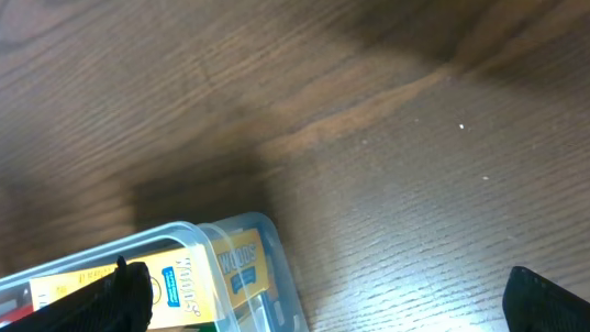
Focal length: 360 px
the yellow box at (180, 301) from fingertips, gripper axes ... Left 8.0 cm, down 7.7 cm, forward 7.1 cm.
